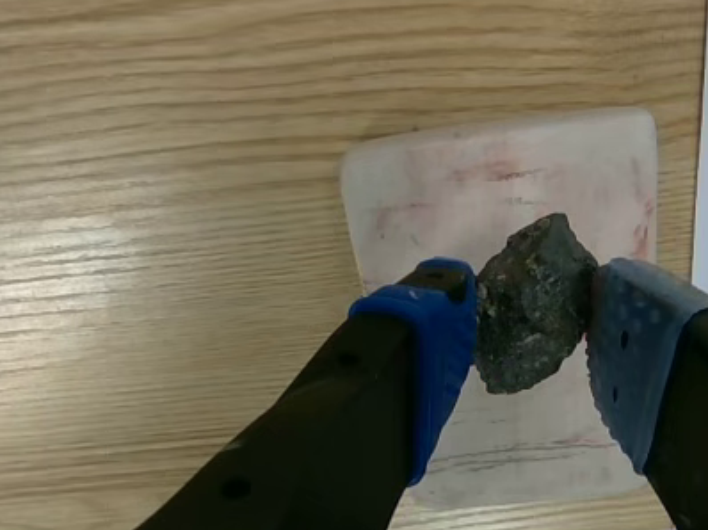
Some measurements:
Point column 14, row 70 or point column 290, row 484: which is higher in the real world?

point column 290, row 484

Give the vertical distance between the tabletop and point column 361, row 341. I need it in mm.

approximately 47mm

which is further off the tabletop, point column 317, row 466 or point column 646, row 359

point column 317, row 466

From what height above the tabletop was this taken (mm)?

approximately 136mm

